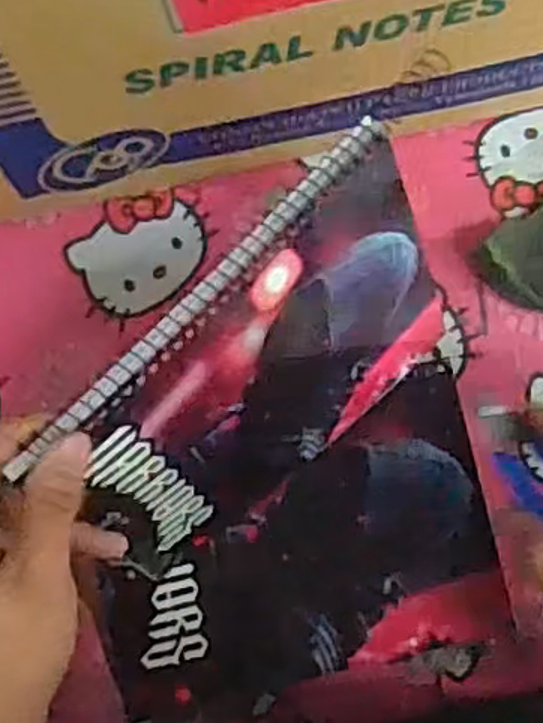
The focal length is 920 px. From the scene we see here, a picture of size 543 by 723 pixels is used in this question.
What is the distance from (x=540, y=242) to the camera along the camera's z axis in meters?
0.548

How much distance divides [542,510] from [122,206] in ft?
1.078

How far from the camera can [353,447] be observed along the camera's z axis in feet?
1.560

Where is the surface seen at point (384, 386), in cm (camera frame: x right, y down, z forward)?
(5.9, 1.3, 47.8)

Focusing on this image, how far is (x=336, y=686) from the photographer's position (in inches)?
19.50

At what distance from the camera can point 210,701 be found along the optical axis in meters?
0.499

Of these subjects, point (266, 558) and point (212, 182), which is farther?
point (212, 182)

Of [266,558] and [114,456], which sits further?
[266,558]

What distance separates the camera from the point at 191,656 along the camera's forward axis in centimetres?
45.6

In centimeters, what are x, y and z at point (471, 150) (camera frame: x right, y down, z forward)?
(12.5, -12.9, 57.6)

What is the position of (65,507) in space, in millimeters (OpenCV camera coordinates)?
(-75, 54, 339)

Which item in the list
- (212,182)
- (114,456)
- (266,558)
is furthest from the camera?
(212,182)

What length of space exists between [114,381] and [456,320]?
0.261 meters

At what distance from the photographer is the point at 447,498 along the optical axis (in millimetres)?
463

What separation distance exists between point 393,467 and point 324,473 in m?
0.036

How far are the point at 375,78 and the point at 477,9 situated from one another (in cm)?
6.3

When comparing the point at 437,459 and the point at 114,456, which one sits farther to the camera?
the point at 437,459

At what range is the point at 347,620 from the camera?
454 millimetres

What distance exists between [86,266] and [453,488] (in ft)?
0.869

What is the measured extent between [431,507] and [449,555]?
0.086 ft

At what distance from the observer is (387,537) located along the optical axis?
464 millimetres

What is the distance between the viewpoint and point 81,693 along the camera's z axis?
1.669 feet

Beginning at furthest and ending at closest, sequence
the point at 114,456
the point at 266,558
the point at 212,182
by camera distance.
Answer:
the point at 212,182 → the point at 266,558 → the point at 114,456
